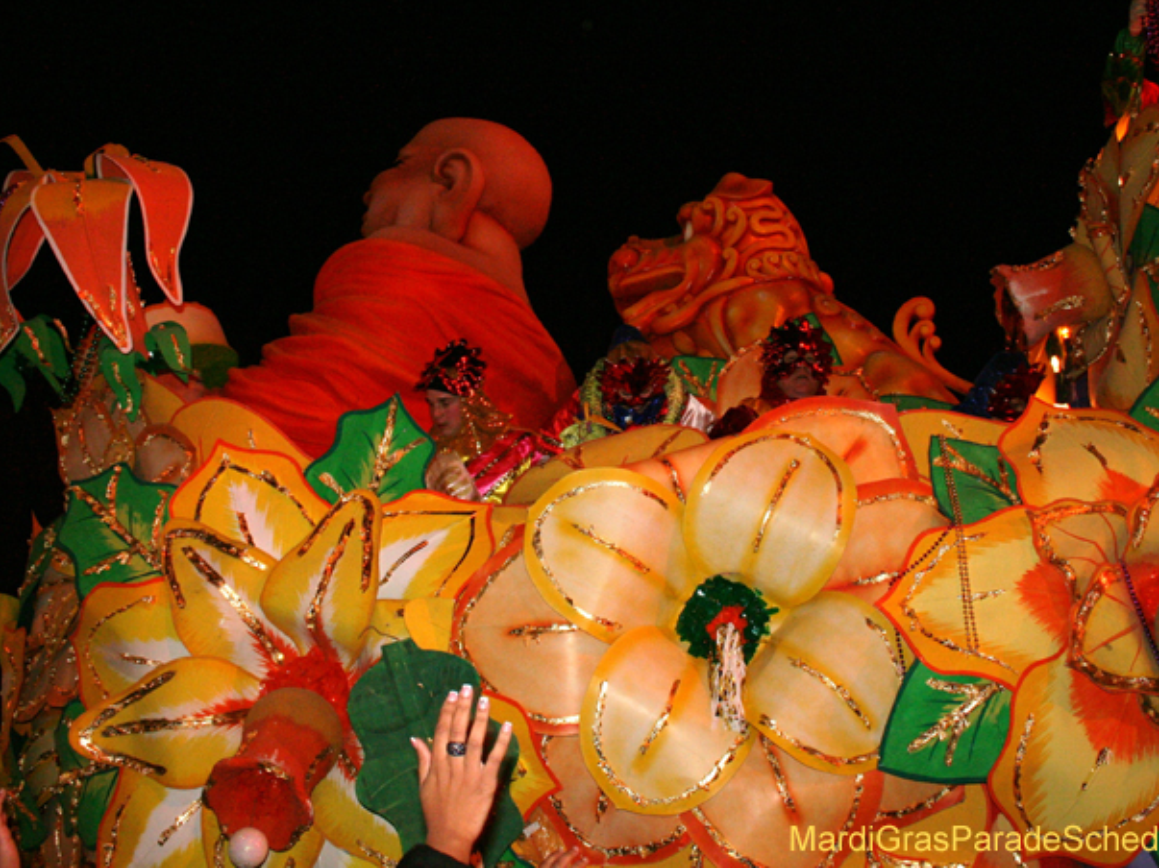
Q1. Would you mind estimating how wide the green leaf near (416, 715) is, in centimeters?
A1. The green leaf near (416, 715): about 28.8 centimeters.

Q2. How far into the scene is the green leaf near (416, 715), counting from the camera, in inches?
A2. I'd say 121.5 inches.

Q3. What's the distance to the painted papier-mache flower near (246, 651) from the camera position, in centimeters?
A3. I'd estimate 328.1 centimeters.

